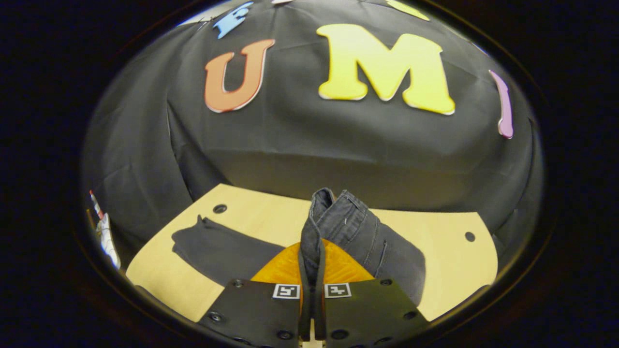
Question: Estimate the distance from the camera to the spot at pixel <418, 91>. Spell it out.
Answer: twenty-five centimetres

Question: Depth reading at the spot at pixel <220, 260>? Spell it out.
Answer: twenty-seven centimetres

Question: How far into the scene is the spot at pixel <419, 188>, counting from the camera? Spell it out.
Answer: thirty-nine centimetres

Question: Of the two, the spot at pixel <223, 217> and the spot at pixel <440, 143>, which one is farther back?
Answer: the spot at pixel <223, 217>

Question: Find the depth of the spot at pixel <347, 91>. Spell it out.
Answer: thirty-one centimetres

